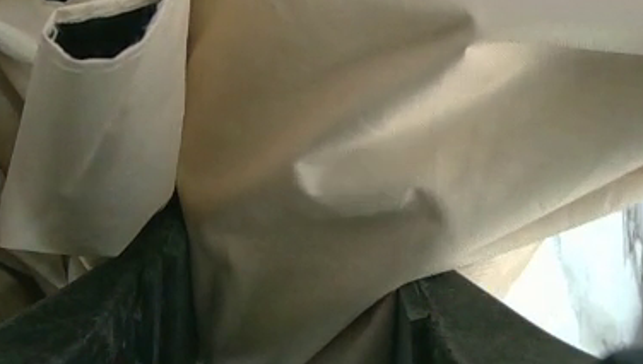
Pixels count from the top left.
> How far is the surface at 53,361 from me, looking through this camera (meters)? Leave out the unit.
0.071
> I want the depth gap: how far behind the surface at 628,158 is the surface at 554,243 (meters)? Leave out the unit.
0.206
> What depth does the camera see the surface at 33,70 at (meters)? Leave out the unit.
0.093
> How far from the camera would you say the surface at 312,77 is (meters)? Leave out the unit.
0.100
